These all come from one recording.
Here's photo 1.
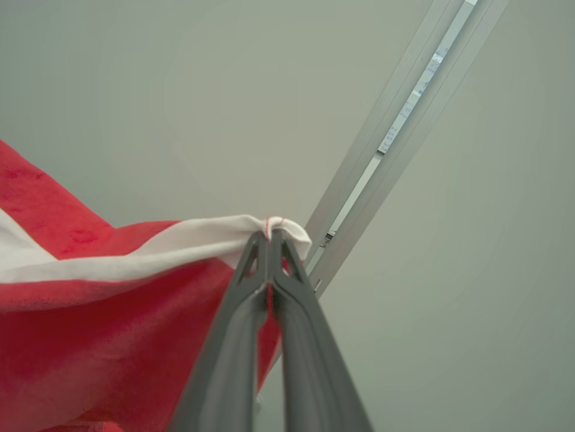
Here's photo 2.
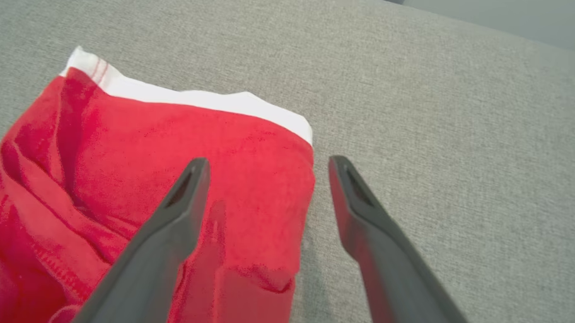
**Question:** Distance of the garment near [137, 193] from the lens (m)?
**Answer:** 0.151 m

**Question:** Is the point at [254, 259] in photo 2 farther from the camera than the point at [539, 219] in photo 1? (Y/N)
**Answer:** N

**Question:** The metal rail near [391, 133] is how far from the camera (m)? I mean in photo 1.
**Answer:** 0.438 m

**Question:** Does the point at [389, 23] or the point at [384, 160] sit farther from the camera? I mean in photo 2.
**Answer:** the point at [389, 23]

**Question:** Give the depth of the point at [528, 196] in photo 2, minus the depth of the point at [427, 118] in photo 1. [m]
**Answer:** -0.197 m

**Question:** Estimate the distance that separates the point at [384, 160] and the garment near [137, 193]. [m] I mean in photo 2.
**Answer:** 0.158 m

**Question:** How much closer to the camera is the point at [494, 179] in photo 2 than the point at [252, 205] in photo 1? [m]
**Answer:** 0.268 m

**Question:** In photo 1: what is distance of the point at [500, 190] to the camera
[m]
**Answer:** 0.422 m

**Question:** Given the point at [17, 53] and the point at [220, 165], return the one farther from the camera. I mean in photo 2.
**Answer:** the point at [17, 53]

